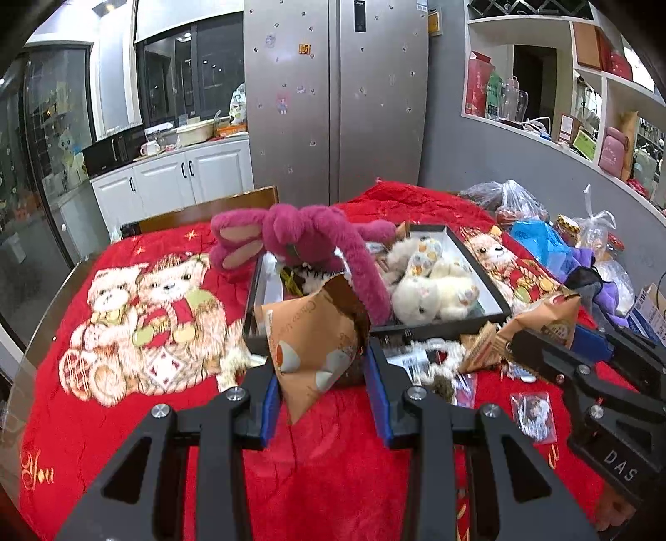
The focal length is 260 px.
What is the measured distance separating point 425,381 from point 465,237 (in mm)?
335

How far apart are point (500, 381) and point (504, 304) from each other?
98mm

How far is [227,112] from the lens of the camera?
151.3 centimetres

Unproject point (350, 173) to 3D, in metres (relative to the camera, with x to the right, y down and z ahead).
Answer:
(0.124, -0.541, 1.241)

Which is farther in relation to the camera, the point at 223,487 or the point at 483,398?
the point at 483,398

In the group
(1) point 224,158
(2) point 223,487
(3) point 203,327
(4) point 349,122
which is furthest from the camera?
(1) point 224,158

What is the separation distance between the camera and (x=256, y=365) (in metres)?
0.243

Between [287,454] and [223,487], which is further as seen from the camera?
[287,454]

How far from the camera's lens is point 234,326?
0.958 feet

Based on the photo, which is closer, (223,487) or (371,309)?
(223,487)

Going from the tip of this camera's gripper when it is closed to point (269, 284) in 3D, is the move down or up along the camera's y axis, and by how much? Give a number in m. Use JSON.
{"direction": "up", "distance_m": 0.027}

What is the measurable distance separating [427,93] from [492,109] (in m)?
0.470

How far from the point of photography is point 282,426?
20.2 centimetres

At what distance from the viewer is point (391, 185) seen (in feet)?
1.814

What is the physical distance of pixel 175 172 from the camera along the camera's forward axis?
1.382m

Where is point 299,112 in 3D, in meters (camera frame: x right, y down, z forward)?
(-0.128, -0.770, 1.001)

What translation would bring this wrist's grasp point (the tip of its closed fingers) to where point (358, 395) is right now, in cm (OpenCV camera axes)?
(3.1, 7.9, 9.8)

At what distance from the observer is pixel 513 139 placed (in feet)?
2.115

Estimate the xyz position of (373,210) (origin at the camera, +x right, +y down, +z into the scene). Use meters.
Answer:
(0.100, -0.145, 0.526)

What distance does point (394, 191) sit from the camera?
21.58 inches

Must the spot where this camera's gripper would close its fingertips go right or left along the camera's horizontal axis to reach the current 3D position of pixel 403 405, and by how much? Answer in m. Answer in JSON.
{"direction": "right", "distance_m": 0.026}

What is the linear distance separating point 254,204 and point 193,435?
0.604 metres

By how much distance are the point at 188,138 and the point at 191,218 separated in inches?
48.55

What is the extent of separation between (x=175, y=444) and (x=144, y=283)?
1.293 feet

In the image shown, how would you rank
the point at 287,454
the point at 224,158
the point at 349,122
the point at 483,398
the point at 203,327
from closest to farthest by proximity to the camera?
the point at 287,454 → the point at 483,398 → the point at 203,327 → the point at 349,122 → the point at 224,158

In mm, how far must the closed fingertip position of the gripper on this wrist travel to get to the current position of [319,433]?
124

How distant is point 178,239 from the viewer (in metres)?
0.450
